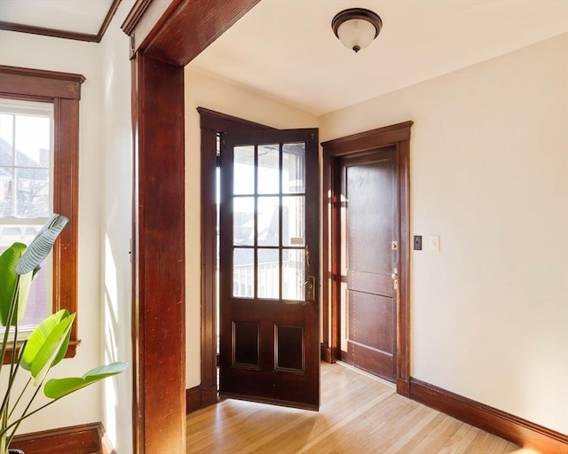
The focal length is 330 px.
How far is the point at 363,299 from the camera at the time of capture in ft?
10.5

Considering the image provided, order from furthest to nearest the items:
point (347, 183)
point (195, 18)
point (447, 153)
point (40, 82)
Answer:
point (347, 183), point (447, 153), point (40, 82), point (195, 18)

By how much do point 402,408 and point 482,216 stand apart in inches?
61.1

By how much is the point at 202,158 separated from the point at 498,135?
2.10 metres

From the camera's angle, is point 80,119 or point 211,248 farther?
point 211,248

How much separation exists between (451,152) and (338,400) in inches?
83.0

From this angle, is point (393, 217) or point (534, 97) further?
point (393, 217)

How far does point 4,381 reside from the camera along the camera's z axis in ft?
6.08

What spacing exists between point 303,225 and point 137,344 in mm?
1474

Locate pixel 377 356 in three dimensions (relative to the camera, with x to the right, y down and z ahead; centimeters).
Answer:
(86, 119, 306)

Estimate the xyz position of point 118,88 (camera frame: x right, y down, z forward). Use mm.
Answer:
(-853, -716, 1721)

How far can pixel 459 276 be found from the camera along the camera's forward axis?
2.46m

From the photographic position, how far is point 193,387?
249 cm

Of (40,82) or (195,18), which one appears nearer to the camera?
(195,18)

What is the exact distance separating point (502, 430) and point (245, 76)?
3.09 metres

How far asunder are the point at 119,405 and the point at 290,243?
4.90 ft

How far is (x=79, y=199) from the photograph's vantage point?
201 centimetres

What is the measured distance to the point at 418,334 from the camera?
270 centimetres

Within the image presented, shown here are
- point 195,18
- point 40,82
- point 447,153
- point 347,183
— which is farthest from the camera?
point 347,183

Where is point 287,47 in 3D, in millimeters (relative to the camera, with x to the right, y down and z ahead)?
(26, -1170, 2174)

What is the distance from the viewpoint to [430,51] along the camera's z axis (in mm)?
2230

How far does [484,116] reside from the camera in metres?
2.33

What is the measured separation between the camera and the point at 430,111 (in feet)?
8.61
